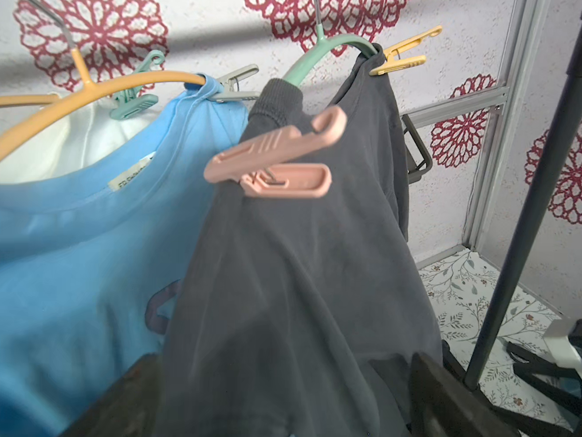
Question: In the image, to move the pink clothespin located at (257,166) to the whitish clothespin located at (233,94), is the direction down or up?
Answer: Up

Question: To end up at the pink clothespin located at (257,166), does the whitish clothespin located at (233,94) have to move farther from the camera or closer to it?
Answer: Closer

Question: From the pink clothespin located at (257,166), is the gripper toward the left or right edge of the image?
Answer: Right

Question: what side of the whitish clothespin located at (233,94) is the gripper on, horizontally speaking, in this image?
Answer: Right

